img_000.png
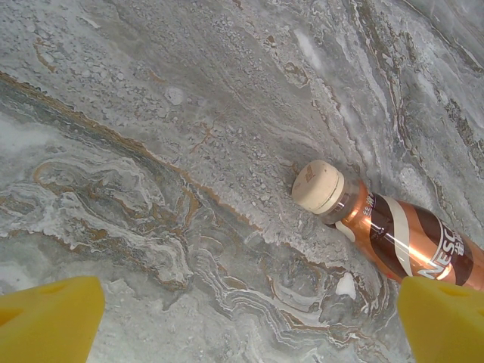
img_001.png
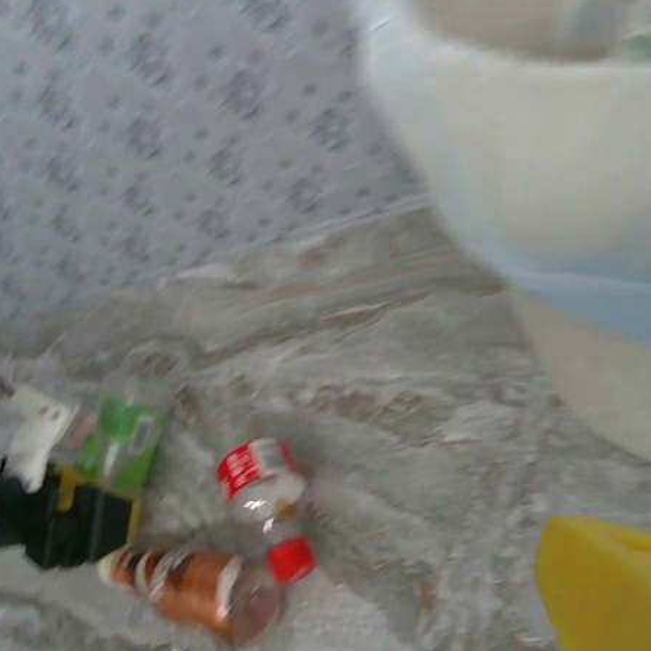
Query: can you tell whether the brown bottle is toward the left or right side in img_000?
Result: right
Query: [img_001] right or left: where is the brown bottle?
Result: left
